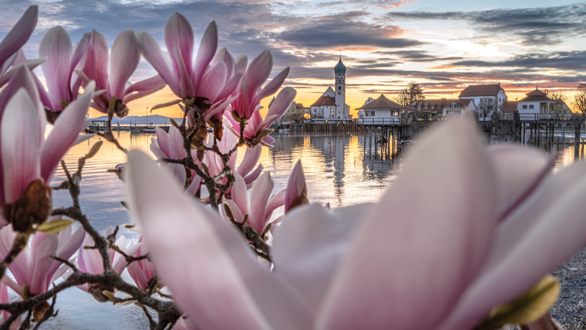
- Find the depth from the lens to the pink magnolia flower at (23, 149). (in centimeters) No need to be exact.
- about 39 cm
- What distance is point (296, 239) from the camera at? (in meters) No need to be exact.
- about 0.39 m
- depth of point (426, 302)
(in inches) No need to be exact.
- about 15 in
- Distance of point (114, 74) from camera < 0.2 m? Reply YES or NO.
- NO
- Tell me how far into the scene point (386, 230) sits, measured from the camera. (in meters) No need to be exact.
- about 0.39 m
